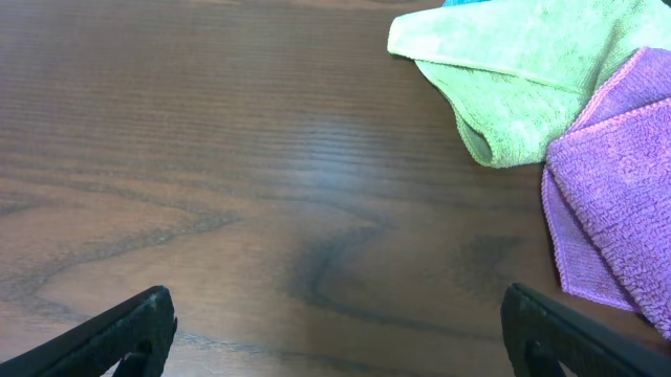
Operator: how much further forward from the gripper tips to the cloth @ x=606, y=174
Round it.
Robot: 0.10 m
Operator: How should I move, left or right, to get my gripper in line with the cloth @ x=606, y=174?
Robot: right
